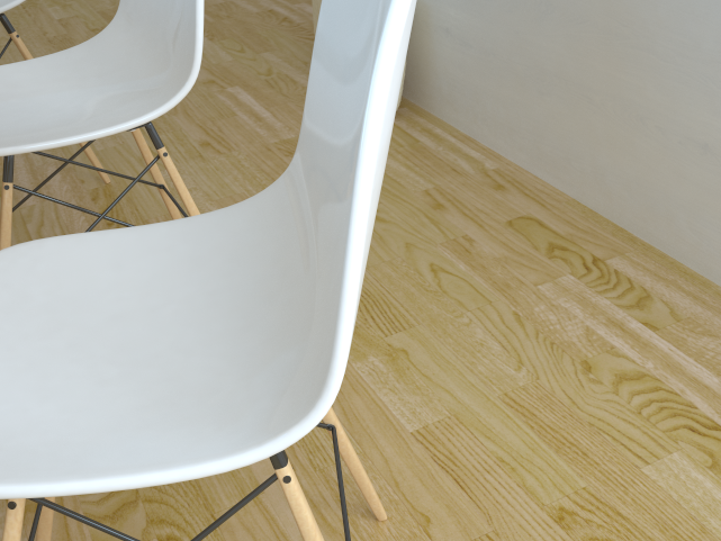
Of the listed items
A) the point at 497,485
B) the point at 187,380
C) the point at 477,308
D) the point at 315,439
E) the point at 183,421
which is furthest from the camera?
the point at 477,308

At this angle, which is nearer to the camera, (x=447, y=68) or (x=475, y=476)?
(x=475, y=476)

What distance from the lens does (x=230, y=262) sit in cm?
104

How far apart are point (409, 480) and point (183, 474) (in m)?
0.70

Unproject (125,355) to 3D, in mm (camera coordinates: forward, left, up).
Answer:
(933, 216, -77)

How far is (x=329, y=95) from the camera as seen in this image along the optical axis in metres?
0.97

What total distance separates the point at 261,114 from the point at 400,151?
480 millimetres

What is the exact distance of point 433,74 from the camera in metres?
2.46

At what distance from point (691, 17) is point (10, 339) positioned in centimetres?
118

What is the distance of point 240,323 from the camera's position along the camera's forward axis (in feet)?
3.14

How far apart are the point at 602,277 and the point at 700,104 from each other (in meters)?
0.36

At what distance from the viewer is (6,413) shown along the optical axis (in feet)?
2.81

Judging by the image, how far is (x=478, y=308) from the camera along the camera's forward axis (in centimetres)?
175

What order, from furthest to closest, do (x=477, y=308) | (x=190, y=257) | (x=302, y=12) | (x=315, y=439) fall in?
1. (x=302, y=12)
2. (x=477, y=308)
3. (x=315, y=439)
4. (x=190, y=257)

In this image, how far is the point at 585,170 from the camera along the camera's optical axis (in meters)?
2.00

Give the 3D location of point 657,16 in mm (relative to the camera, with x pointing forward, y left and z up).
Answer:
(1658, -508, 433)

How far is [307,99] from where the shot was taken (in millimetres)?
1035

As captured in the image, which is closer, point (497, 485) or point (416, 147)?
point (497, 485)

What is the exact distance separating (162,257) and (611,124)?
3.60 feet

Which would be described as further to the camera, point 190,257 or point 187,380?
point 190,257

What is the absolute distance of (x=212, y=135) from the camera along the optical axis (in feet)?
8.33

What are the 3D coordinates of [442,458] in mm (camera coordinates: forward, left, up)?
(1439, -116, -262)

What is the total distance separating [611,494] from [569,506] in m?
0.06
